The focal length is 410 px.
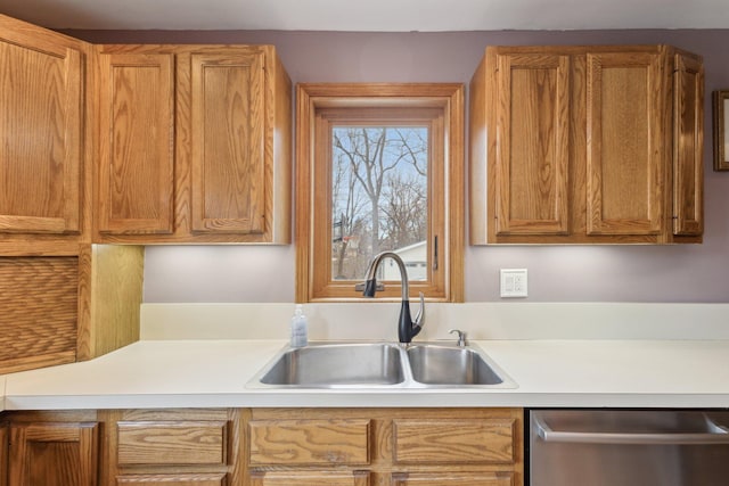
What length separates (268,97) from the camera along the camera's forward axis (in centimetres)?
150

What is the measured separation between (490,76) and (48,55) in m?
1.54

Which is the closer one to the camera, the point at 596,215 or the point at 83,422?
the point at 83,422

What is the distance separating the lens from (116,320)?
5.38 feet

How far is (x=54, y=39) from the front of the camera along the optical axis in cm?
138

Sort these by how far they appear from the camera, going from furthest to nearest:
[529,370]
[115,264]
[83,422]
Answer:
[115,264], [529,370], [83,422]

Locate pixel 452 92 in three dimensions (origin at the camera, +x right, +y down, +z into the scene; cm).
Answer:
(39, -67, 181)

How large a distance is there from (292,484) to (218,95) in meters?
1.31

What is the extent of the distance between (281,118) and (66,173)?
78cm

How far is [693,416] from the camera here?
114cm

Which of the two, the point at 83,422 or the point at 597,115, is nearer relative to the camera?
the point at 83,422

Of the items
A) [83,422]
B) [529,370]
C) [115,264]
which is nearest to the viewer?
[83,422]

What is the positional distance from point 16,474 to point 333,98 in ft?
5.50

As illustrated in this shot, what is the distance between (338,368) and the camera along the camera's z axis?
5.61ft

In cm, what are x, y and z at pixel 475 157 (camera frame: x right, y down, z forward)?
(46, -36, 171)

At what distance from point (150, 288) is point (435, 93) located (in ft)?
5.04

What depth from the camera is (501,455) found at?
1150 mm

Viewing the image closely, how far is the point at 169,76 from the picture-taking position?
1485mm

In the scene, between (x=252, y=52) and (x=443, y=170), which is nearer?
(x=252, y=52)

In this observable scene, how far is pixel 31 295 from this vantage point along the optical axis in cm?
138

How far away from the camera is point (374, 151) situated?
193 cm

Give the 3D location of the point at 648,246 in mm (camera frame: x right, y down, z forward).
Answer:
(1255, 15, 1804)

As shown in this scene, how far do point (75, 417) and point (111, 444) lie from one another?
4.9 inches
